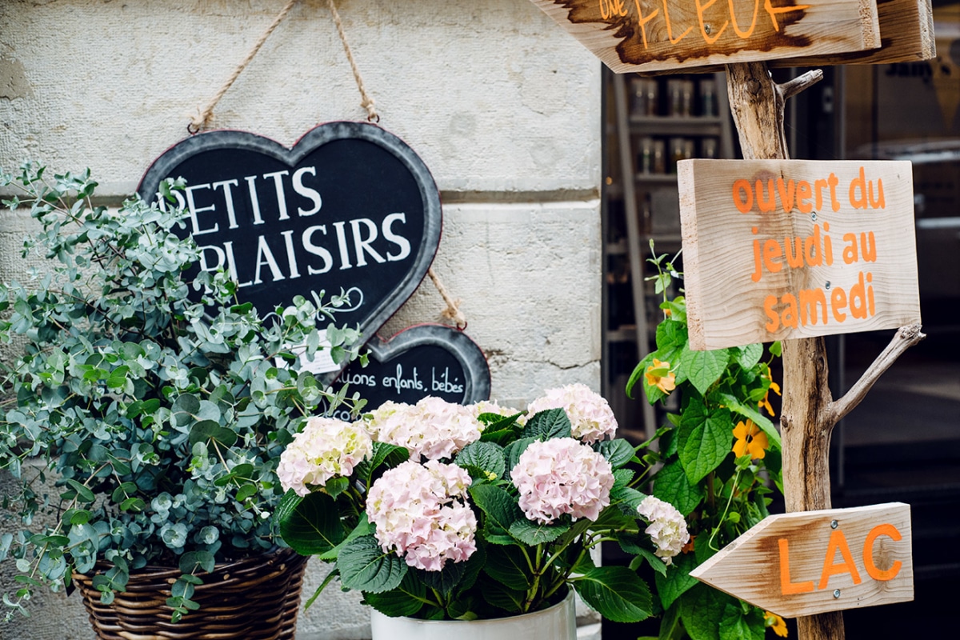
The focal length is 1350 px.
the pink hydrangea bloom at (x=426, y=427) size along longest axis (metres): 0.13
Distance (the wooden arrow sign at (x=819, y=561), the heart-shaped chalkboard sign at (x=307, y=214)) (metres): 0.92
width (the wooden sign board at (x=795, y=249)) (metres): 0.26
